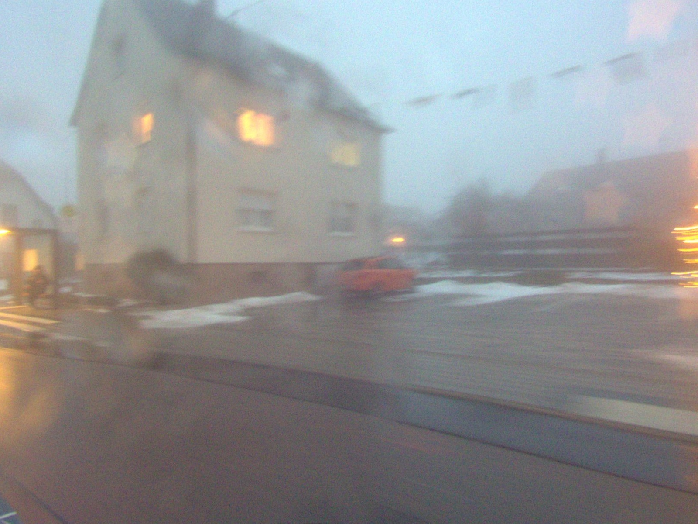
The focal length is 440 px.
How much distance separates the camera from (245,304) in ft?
42.2

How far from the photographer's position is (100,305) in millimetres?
12460

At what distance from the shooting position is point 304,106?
4.40 feet

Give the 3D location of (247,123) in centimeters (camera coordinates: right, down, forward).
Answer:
(-37, -49, 155)

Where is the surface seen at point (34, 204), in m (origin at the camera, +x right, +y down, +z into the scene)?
(-28.63, -5.09, 37.47)

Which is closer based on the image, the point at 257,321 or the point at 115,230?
the point at 257,321

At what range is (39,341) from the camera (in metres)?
8.59

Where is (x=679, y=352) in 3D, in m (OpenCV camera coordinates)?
(4.61, 1.23, 6.48)

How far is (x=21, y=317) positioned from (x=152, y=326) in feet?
14.8

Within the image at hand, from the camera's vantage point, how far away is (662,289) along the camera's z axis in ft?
44.0

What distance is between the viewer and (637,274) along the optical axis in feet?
52.4

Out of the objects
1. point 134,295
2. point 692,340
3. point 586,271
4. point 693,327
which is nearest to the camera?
point 692,340

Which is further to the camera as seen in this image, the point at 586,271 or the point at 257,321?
the point at 586,271

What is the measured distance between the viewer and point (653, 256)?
16.7m

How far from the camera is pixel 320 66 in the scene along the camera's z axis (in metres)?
1.11

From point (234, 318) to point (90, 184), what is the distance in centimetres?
1042

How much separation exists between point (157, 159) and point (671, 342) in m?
7.87

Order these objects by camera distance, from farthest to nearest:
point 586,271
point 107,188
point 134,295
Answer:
point 586,271, point 107,188, point 134,295

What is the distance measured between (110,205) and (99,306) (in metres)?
4.52

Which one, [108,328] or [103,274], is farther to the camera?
[103,274]

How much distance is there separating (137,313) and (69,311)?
3269 mm

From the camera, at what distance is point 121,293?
1514 cm

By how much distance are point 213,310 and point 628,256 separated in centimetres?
1531
